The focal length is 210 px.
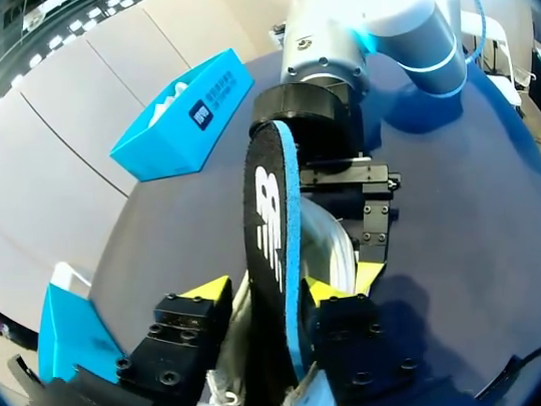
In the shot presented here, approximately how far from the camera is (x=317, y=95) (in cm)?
11.7

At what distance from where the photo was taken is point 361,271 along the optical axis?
5.50 inches

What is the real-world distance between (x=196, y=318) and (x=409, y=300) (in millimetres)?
178

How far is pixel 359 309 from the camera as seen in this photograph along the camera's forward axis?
0.248 ft

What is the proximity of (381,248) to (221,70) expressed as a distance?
1.739 feet

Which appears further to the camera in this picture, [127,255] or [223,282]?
[127,255]

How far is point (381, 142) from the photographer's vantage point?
10.03 inches

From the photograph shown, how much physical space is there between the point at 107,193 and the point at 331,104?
171.2 centimetres

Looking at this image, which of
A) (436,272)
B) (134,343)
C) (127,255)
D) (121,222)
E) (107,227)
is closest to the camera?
(436,272)

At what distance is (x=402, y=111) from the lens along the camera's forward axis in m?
0.27

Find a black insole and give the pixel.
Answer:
(269,204)

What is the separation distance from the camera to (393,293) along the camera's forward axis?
0.16 meters

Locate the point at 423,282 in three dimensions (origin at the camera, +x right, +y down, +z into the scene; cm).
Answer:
(14.2, 7.5, 15.0)

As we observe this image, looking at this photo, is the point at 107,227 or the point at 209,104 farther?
the point at 107,227

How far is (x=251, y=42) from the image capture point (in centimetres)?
202.4

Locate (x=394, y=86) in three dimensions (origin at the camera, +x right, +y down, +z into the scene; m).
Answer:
(0.232, -0.215, 0.302)

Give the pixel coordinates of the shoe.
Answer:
[335,243]

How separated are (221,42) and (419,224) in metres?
2.65

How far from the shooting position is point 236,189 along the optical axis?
334mm
